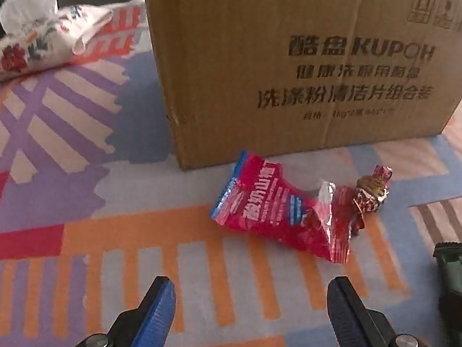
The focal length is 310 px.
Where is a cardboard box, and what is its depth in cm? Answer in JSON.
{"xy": [292, 37], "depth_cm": 13.8}
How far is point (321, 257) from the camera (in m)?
0.171
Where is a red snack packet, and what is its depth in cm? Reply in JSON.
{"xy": [311, 221], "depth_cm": 15.9}
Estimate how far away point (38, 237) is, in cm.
17.3
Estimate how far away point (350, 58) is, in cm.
15.5
